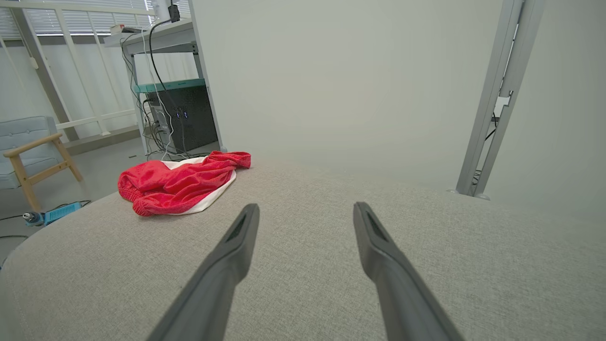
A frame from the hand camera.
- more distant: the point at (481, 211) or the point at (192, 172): the point at (192, 172)
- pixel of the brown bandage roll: no brown bandage roll in view
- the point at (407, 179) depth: 71.2 centimeters
